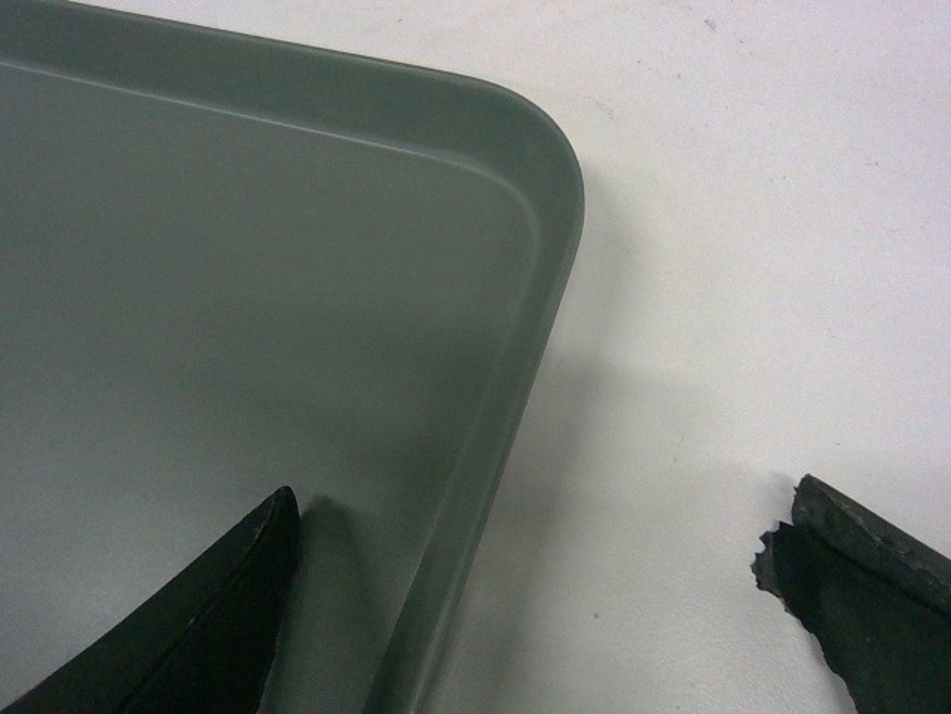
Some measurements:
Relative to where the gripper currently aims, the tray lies 0.05 metres left and 0.03 metres up.
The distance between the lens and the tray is 0.12 metres.
